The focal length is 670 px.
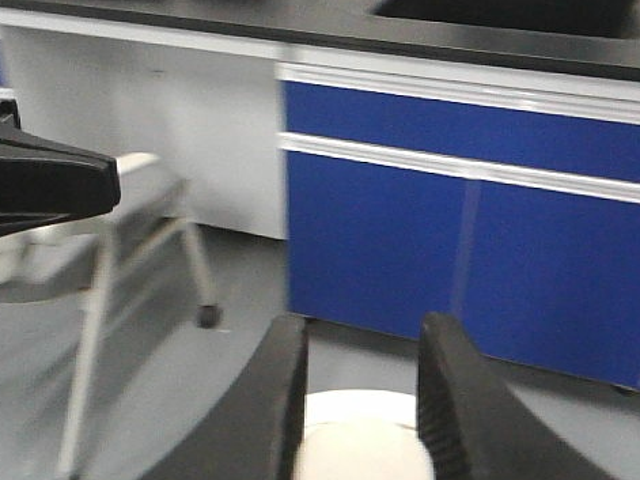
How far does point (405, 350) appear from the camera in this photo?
1.575 m

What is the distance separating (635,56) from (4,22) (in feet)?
3.941

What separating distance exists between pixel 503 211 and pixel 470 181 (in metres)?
0.083

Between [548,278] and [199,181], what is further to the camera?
[199,181]

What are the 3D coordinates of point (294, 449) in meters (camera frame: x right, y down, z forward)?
(-0.004, 0.031, 0.102)

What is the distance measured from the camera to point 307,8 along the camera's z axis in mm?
1266

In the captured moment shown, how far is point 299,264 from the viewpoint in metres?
1.483

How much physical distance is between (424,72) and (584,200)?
0.359m

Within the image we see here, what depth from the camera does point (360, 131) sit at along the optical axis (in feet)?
4.061

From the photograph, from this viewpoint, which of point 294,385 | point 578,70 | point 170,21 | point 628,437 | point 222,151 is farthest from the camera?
point 222,151

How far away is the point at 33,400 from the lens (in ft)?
4.893

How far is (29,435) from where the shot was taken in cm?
141.4

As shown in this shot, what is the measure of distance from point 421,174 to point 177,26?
0.532 meters

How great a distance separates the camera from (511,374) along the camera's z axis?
4.960 feet

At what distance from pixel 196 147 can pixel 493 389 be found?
70.73 inches

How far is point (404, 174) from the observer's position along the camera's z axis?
125.5 centimetres

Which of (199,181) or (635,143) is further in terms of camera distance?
(199,181)

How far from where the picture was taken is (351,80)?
1.189 meters

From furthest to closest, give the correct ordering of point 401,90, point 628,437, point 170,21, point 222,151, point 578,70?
point 222,151, point 628,437, point 170,21, point 401,90, point 578,70

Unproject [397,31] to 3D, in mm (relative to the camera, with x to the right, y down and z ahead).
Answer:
(135, -362, 1141)

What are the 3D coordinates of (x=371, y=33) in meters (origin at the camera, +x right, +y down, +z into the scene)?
(0.089, -0.358, 1.138)

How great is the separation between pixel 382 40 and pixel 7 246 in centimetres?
67.2

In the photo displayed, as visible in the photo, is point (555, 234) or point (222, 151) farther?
point (222, 151)
